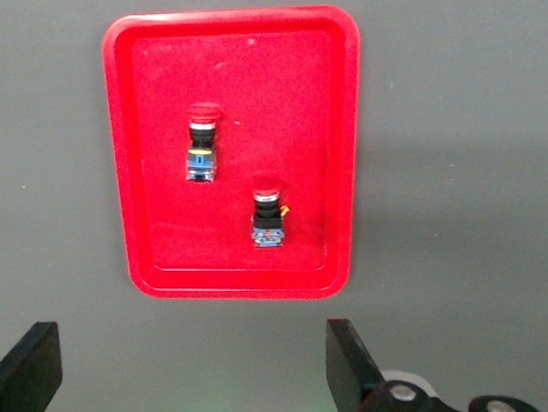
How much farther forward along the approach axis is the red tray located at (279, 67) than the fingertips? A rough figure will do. Close to 14 inches.
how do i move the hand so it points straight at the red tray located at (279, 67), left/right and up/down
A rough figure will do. Jog 3 inches to the right and 6 inches up.
